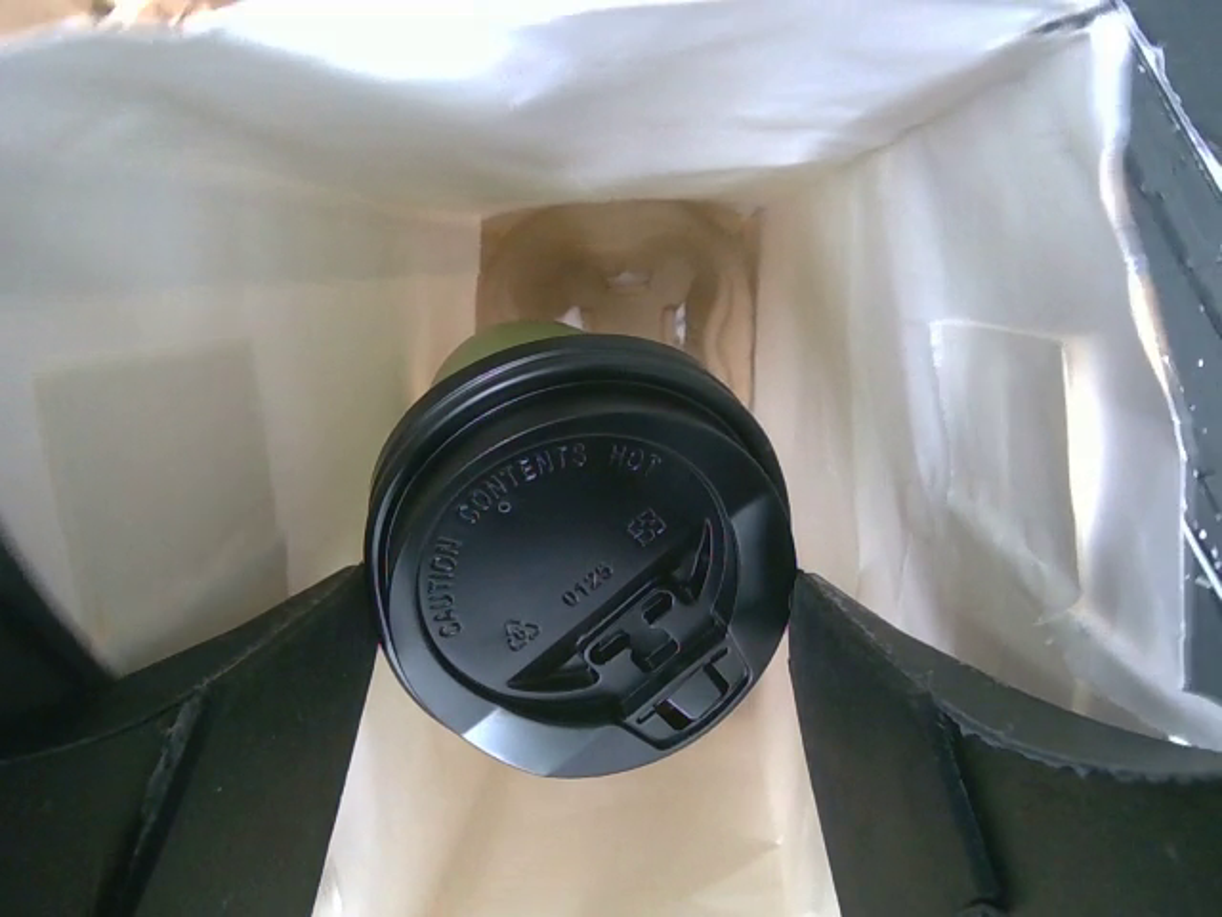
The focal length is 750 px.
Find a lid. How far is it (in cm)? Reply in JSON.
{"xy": [583, 564], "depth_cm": 14.2}
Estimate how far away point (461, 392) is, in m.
0.138
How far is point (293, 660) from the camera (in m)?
0.106
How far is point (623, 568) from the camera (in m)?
0.143
